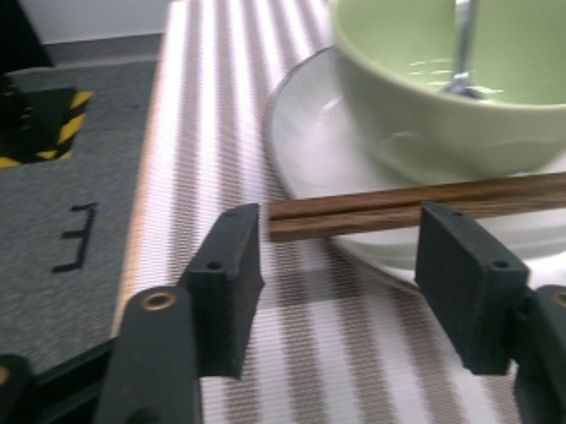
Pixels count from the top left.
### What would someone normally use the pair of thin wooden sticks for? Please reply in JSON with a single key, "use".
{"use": "picking up and eating food"}

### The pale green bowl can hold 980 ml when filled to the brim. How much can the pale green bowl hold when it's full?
980 ml

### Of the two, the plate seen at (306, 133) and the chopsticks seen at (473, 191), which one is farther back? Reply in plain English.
The plate is the farther one.

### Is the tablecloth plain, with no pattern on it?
No, it's striped.

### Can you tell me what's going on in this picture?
A black gripper is at a pair of brown wooden chopsticks, in front of a pale green bowl on a white plate, on a table with a striped cloth.

